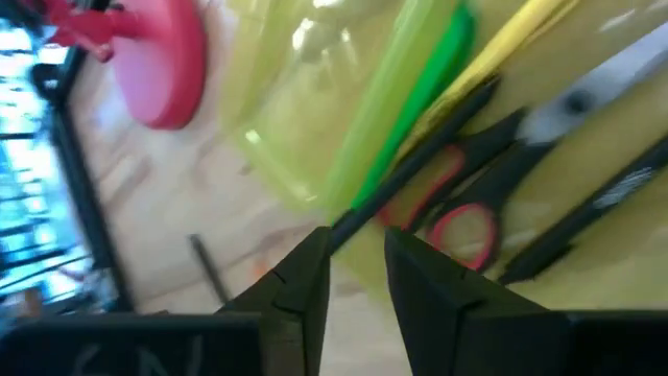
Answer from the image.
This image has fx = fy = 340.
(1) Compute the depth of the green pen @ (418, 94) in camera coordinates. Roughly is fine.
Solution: The camera is separated from the green pen @ (418, 94) by 19 cm.
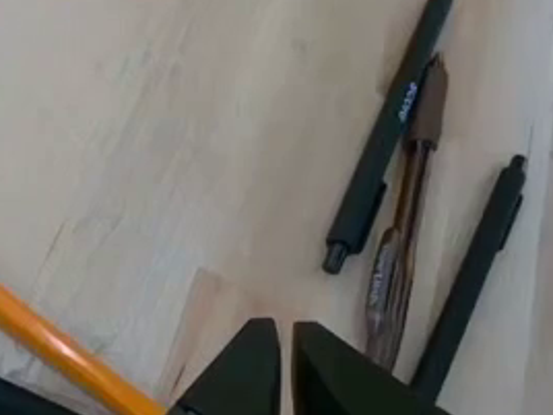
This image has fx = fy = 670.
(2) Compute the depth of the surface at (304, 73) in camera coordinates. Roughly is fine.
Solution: The camera is separated from the surface at (304, 73) by 24 cm.
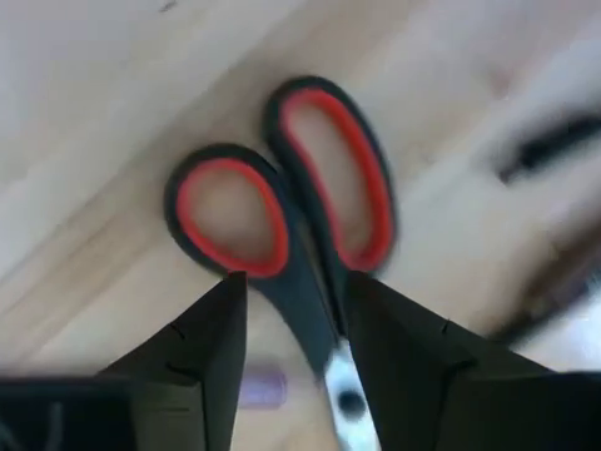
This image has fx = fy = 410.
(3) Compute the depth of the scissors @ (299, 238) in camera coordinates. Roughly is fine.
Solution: The camera is separated from the scissors @ (299, 238) by 14 cm.
